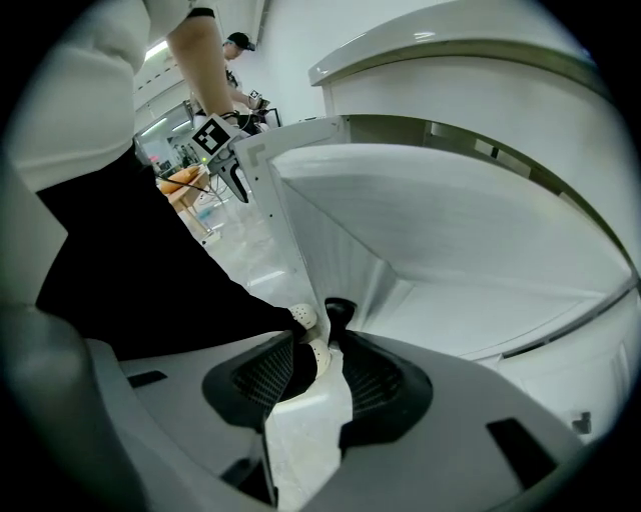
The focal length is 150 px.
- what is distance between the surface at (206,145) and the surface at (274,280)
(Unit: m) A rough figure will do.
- 0.73 metres
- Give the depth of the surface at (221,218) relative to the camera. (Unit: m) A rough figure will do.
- 1.56 metres
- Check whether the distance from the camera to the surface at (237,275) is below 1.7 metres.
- Yes
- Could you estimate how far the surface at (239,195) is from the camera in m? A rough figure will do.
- 0.32 metres
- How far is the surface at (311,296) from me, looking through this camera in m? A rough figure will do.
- 0.74 metres
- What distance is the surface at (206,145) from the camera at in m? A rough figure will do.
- 0.21 metres
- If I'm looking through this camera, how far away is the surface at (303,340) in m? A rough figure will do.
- 0.60 metres
